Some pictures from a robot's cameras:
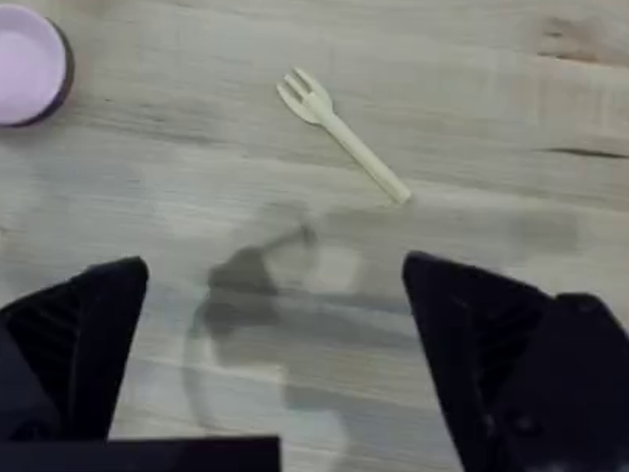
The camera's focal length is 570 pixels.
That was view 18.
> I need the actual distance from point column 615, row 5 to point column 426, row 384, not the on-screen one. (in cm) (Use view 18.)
Around 27.3 centimeters, point to point.
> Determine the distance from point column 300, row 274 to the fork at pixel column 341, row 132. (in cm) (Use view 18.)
It's about 9.5 centimeters.
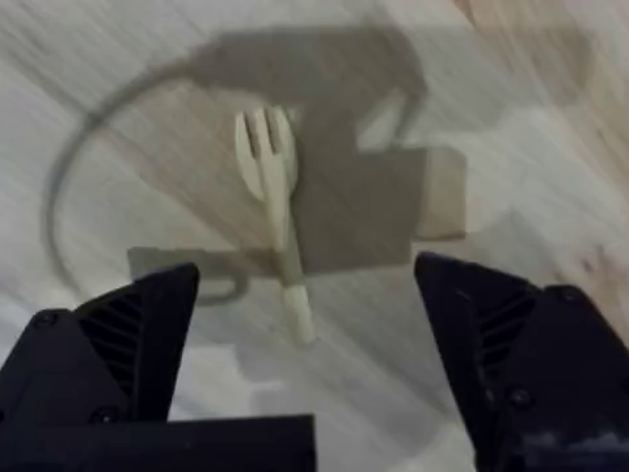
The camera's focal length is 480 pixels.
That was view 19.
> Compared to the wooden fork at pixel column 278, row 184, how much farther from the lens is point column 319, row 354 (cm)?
Point column 319, row 354 sits 4.2 centimeters further back.
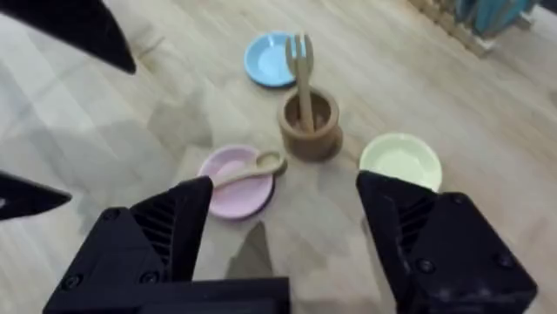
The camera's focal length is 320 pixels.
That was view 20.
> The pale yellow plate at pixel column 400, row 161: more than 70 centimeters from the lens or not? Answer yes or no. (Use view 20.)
no
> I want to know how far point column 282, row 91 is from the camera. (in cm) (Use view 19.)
The depth is 19.4 centimeters.
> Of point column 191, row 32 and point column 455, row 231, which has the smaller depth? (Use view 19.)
Point column 191, row 32 is nearer.
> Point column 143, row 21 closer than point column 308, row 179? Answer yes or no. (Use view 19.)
yes
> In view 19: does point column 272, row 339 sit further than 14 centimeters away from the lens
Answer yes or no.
yes
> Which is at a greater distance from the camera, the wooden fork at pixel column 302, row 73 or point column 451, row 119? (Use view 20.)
Looks like point column 451, row 119.
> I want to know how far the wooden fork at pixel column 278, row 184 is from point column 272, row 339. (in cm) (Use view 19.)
8.3 centimeters
